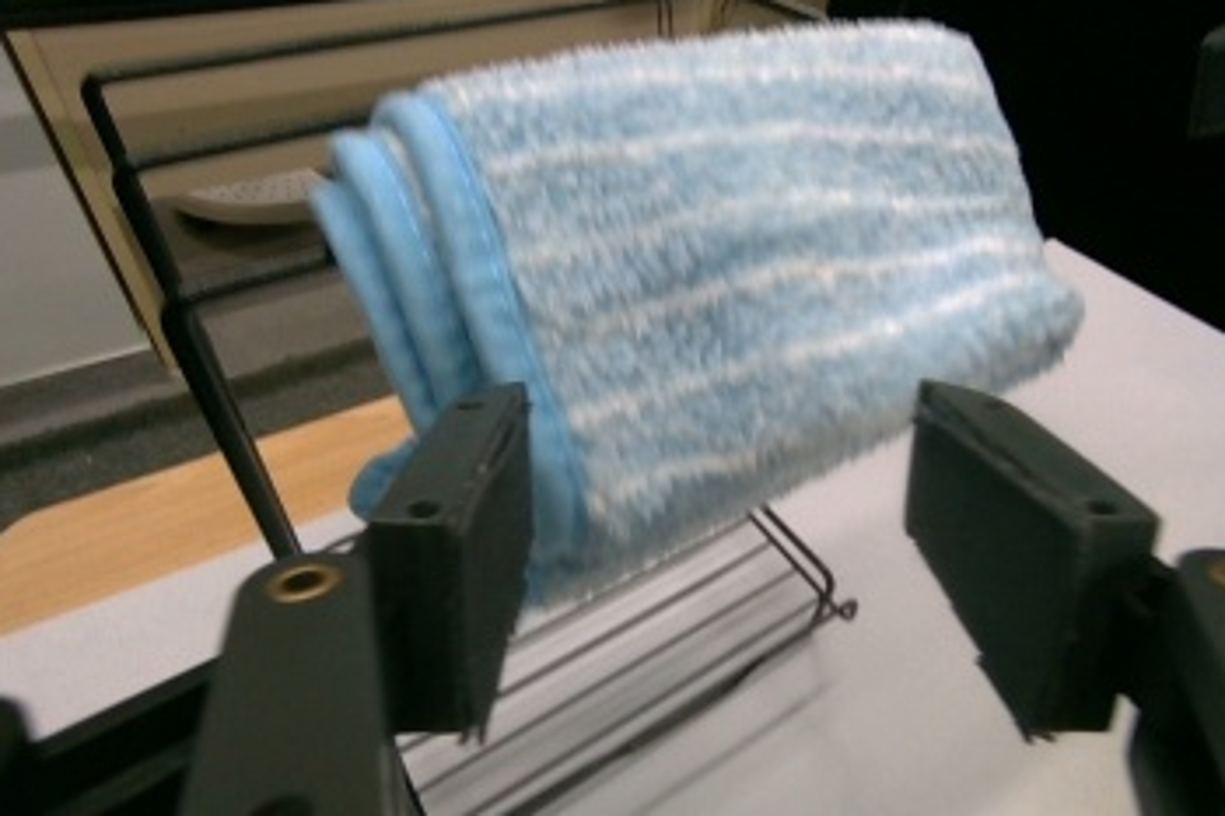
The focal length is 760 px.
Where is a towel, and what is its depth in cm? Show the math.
Location: (722, 292)
Edges: (601, 49), (814, 475)
Apparent span = √((814 − 601)² + (475 − 49)²) = 476 px
True span ≈ 9.9 cm
Depth = focal length × true span / apparent span = 760 × 9.9 / 476 = 15.8 cm
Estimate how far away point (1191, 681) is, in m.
0.060
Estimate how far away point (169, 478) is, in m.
0.444
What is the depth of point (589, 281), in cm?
14.5
